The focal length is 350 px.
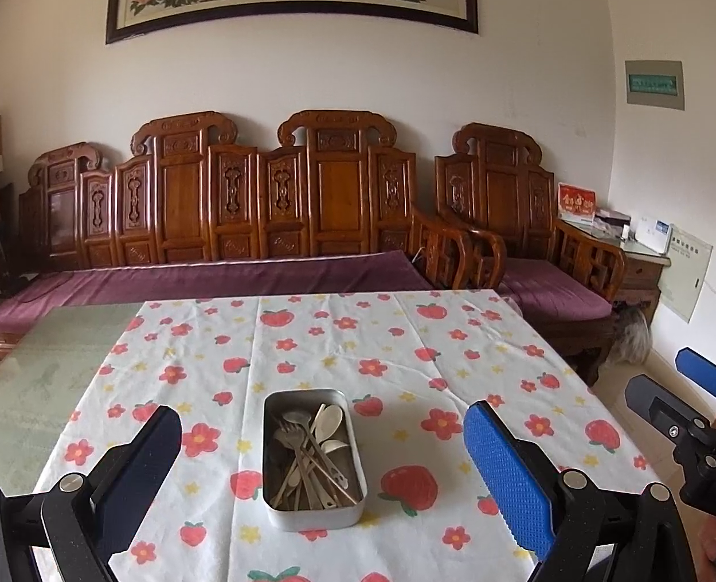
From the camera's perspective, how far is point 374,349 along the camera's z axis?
71.9cm

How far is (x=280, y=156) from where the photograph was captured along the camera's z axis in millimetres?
1437

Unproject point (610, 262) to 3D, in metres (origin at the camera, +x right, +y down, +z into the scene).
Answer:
(1.150, -0.141, 1.298)

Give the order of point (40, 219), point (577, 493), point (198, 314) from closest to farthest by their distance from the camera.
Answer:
point (577, 493), point (198, 314), point (40, 219)

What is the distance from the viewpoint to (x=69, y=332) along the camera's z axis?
0.679m

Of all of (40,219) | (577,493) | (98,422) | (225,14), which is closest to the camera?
(577,493)

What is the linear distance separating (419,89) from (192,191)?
45.02 inches

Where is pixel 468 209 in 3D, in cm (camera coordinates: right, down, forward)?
(53.4, -39.3, 160.4)

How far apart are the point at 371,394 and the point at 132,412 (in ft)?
1.387

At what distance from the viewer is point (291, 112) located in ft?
4.639

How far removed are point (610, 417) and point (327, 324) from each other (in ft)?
2.131

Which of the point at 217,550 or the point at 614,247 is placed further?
the point at 614,247

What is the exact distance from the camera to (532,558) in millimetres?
304

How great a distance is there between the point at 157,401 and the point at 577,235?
5.825 feet

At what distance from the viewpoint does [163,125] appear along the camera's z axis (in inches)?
50.86

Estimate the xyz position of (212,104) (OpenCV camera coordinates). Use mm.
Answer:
(-629, -853, 1333)

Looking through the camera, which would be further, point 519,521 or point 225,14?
point 225,14

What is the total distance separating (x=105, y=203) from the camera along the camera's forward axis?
1330 millimetres

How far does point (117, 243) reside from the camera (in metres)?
1.372

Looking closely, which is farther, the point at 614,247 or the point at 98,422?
the point at 614,247

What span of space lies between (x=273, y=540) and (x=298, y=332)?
1.560ft

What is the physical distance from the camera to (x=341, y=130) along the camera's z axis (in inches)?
56.70

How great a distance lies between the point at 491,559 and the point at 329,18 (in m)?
1.847
